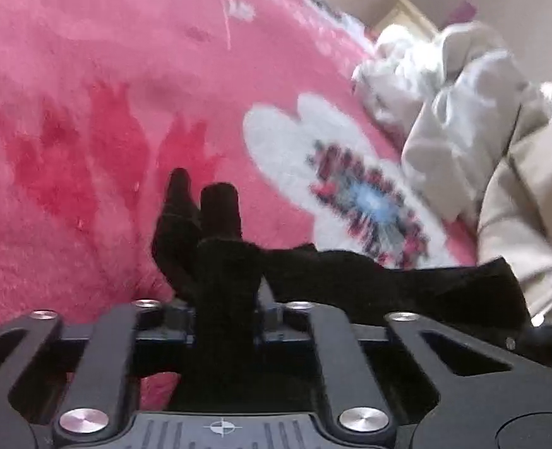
does the camera sit more than 6 inches from pixel <288, 107>
(yes/no)
yes

does the camera sit more than 5 inches from pixel <220, 200>
(yes/no)
yes

does the camera sit more than 34 inches from pixel <367, 92>
(yes/no)
no

does the camera sit more than 7.3 inches from pixel <21, 341>
(yes/no)
no

does the camera sit more than 50 inches from pixel <366, 39>
(yes/no)
no

